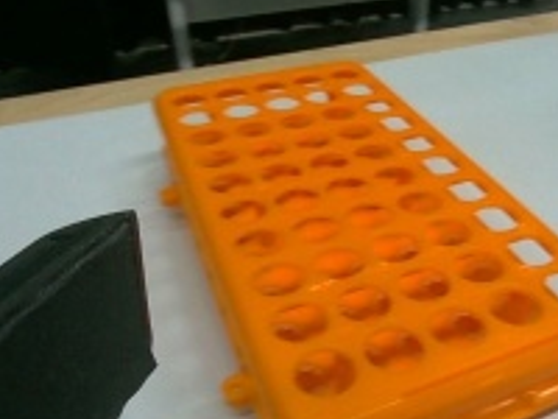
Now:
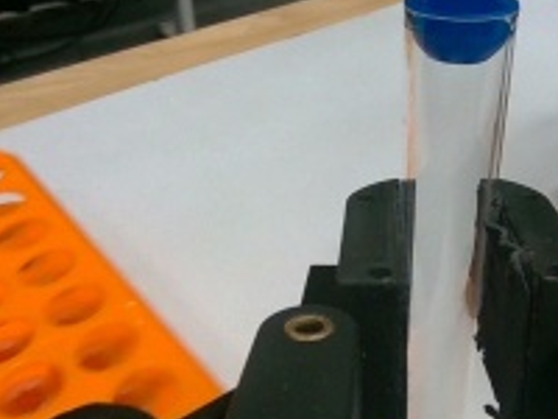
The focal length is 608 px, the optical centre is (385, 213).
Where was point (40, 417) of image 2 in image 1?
[401, 188]
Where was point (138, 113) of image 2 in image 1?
[423, 70]
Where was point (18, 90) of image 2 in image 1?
[331, 52]
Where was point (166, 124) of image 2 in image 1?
[444, 79]
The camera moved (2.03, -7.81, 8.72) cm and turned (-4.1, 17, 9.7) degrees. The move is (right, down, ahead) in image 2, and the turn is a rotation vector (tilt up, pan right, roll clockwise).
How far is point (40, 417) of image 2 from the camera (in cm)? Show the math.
Same point in image 1: (401, 188)
Lens distortion: small
With the camera's turn undone = (401, 188) rotated by (4.1, -17, -9.7) degrees = (208, 156)
Disparity in y = 156 − 417 = -261 px
Pixels from centre = 156 − 213 = -57 px
Depth = (focal length × move down − pixels from centre × move ahead) ÷ disparity = (608 × (-7.81) − (-57) × 8.72) ÷ (-261) = (-4748.48 − (-497.04)) ÷ (-261) = -4251.44 ÷ (-261) = 16.3 cm
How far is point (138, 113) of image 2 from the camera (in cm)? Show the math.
Same point in image 1: (423, 70)
Lens distortion: small
With the camera's turn undone = (423, 70) rotated by (4.1, -17, -9.7) degrees = (209, 29)
Disparity in y = 29 − 113 = -84 px
Pixels from centre = 29 − 213 = -184 px
Depth = (focal length × move down − pixels from centre × move ahead) ÷ disparity = (608 × (-7.81) − (-184) × 8.72) ÷ (-84) = (-4748.48 − (-1604.48)) ÷ (-84) = -3144 ÷ (-84) = 37.4 cm
